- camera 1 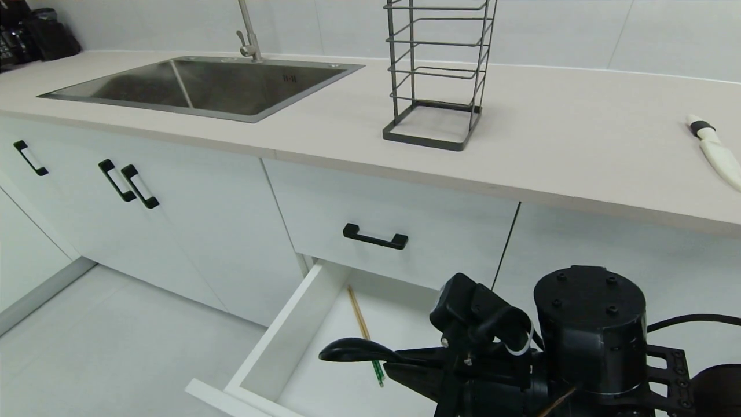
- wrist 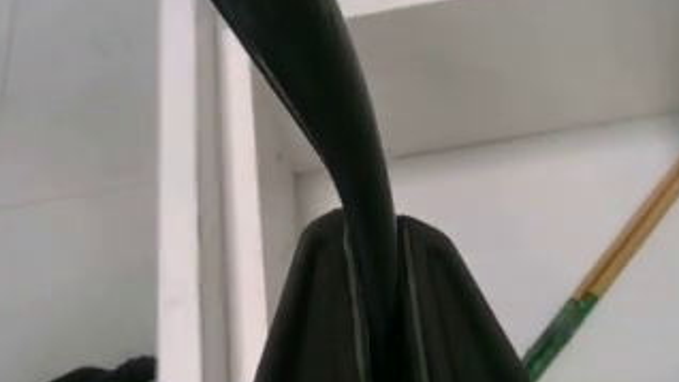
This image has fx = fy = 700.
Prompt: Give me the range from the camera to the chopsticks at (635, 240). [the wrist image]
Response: Approximately 17.1 inches.

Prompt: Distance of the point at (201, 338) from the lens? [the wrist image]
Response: Roughly 10.1 inches.

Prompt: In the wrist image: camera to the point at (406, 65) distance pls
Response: 16.6 inches from the camera.

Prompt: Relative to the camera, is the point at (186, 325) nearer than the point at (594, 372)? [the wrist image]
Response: yes

